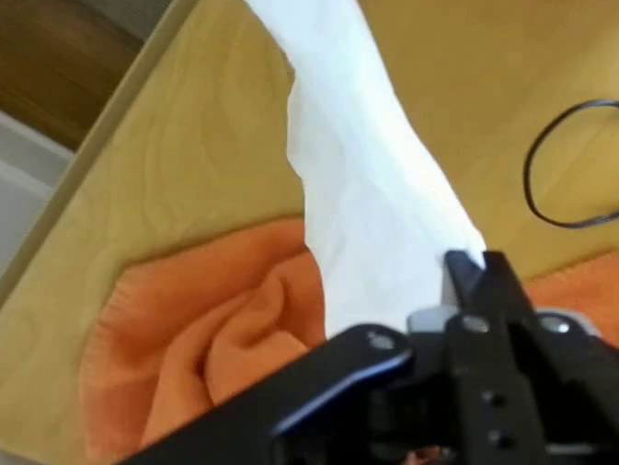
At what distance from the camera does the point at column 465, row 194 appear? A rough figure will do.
46 centimetres
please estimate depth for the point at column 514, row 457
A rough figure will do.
8 centimetres
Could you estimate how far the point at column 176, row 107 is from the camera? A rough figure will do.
40 centimetres
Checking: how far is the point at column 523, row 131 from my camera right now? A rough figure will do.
45 centimetres
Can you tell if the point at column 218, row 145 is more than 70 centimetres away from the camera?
No
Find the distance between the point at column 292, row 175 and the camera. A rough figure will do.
43 centimetres
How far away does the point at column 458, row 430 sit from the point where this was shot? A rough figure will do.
9 centimetres
